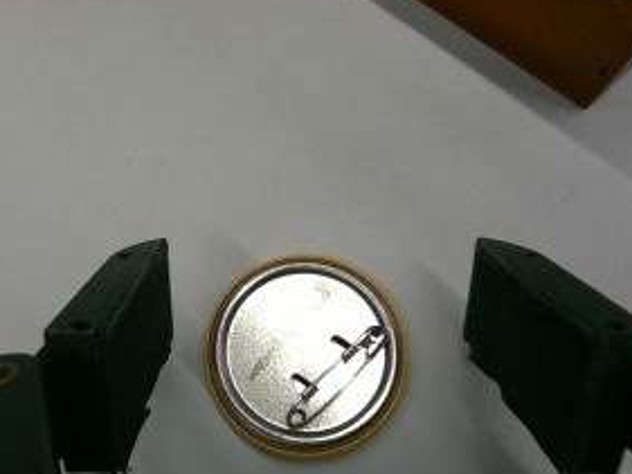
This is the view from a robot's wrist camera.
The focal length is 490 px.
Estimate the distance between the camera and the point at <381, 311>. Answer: Its depth is about 0.112 m.
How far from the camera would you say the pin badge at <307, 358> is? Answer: It's about 0.107 m away.
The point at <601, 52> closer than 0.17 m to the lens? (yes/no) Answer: Yes
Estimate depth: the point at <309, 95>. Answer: Estimated at 0.141 m.
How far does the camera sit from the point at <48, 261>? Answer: That's 0.117 m.
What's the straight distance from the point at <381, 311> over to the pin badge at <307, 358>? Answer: They're about 0.020 m apart.
